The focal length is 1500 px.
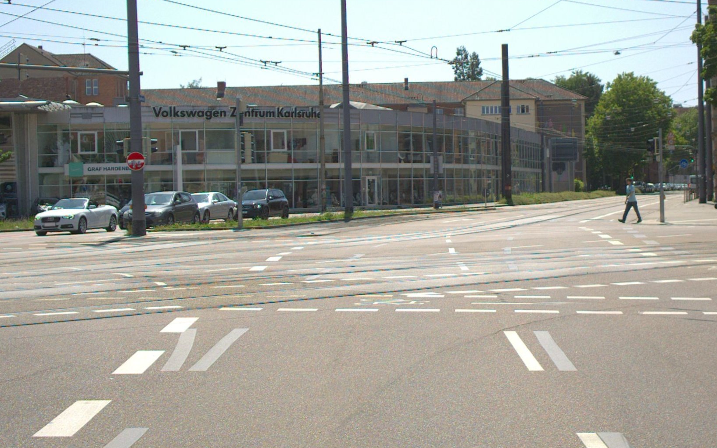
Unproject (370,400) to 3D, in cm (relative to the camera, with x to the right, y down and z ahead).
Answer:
(8, 126, 1081)

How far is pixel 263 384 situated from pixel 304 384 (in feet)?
1.04

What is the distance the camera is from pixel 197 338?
47.8ft

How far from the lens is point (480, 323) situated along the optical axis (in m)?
16.0

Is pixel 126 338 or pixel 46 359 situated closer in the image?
pixel 46 359

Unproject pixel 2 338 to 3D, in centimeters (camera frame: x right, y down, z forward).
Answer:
(-347, 111, 1472)

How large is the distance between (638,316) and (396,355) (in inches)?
178

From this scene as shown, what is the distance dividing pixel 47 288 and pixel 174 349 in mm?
8492

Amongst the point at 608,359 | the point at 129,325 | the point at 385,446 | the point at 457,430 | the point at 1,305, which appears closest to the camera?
the point at 385,446

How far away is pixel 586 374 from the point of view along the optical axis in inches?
481

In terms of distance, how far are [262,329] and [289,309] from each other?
2225 millimetres

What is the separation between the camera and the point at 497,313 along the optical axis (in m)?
17.1

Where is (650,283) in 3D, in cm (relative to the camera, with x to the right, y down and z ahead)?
(412, 83, 2116)

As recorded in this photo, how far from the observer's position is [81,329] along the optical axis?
50.9 feet

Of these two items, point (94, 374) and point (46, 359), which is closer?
point (94, 374)

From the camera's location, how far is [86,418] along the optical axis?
33.5 feet

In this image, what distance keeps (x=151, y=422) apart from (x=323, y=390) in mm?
1768

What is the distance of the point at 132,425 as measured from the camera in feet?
32.1

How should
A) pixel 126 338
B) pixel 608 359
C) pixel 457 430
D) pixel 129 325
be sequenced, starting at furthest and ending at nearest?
1. pixel 129 325
2. pixel 126 338
3. pixel 608 359
4. pixel 457 430

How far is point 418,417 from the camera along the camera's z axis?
394 inches

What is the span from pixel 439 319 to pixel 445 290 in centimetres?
352

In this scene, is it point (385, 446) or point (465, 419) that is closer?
point (385, 446)

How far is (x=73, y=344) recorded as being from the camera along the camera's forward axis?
14185 mm
